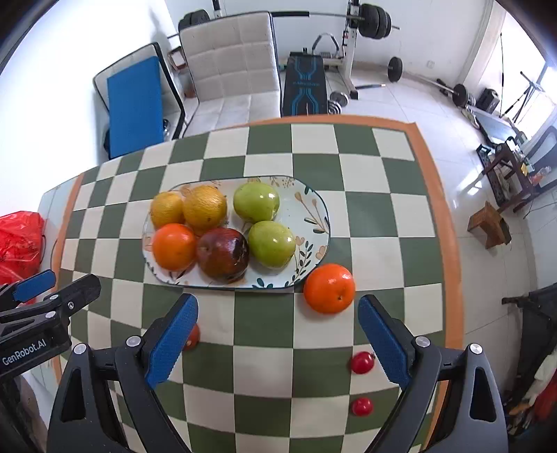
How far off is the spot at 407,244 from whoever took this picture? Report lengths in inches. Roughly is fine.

around 11 in

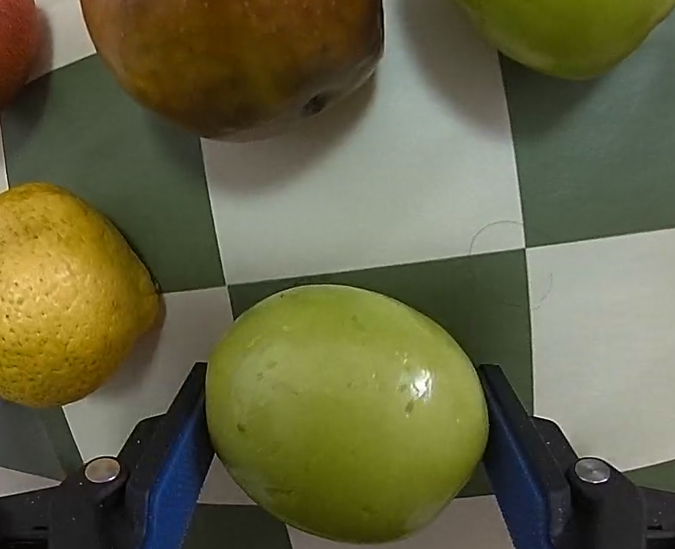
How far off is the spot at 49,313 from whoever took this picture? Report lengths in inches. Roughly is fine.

around 4 in

